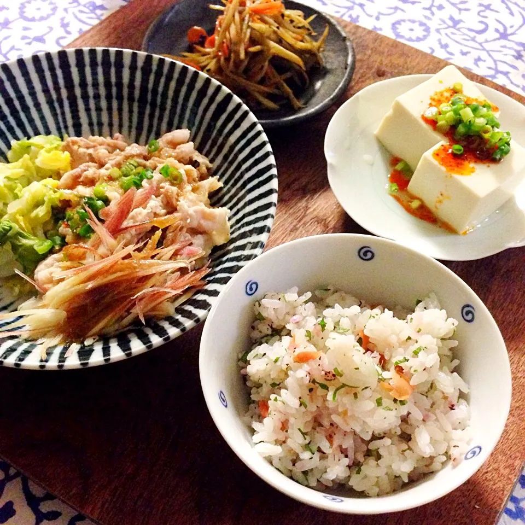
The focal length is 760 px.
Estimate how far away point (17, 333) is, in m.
0.357
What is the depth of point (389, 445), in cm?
30.4
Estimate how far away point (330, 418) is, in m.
0.308
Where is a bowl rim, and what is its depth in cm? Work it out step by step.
Location: (308, 491)
Edge pixels: (246, 266), (419, 504)
Span in the image = √((419 - 246)² + (504 - 266)²) = 294 px
Real span ≈ 11.3 cm
Depth = focal length × real span / span in the image = 760 × 11.3 / 294 = 29.2 cm
